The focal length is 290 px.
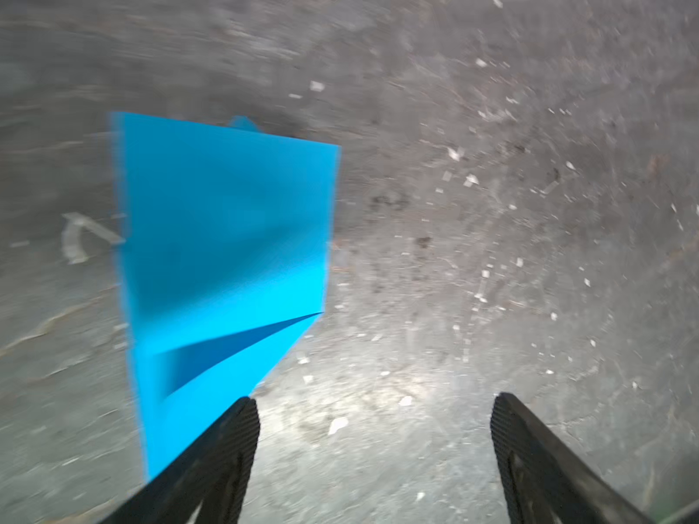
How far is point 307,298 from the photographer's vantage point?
7.61 inches

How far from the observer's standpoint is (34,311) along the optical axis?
0.554 ft

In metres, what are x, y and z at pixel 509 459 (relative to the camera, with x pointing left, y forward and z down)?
(-0.046, 0.082, 0.052)

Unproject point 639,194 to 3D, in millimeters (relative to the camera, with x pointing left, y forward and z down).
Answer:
(-303, 275, -66)

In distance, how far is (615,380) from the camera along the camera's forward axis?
10.93 inches

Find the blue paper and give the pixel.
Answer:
(225,253)

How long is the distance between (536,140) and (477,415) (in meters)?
0.226

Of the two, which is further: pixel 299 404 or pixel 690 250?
pixel 690 250

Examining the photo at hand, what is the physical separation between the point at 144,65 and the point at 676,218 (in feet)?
1.635

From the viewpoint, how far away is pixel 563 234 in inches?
9.93

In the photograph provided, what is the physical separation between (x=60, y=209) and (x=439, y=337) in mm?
244

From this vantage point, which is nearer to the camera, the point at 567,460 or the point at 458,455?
the point at 567,460

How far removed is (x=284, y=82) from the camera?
0.622 feet

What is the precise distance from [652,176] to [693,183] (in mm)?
75

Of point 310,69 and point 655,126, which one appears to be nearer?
point 310,69

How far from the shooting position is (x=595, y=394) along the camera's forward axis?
0.272 m

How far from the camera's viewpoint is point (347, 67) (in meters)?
0.198

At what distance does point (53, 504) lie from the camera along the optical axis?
6.94 inches
